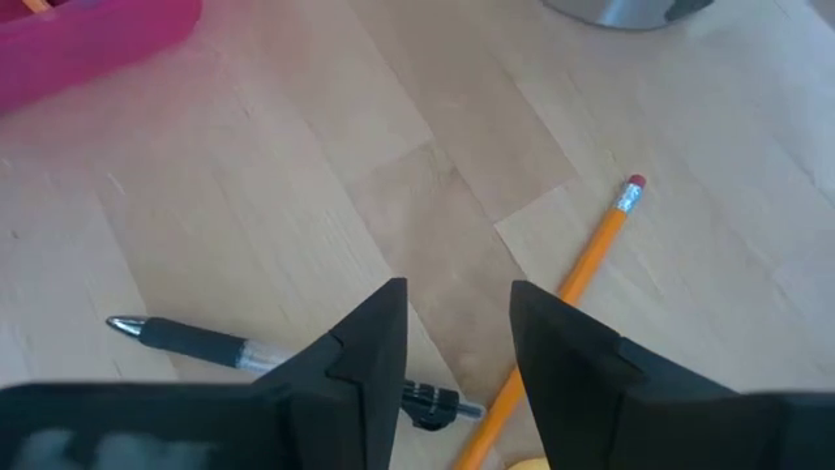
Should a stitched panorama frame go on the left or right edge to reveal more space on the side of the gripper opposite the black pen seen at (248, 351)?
right

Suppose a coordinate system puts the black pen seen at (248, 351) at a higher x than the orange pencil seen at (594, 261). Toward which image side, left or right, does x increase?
left

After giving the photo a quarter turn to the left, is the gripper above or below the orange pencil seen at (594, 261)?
below

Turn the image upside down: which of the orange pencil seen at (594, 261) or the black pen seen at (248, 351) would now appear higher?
the black pen

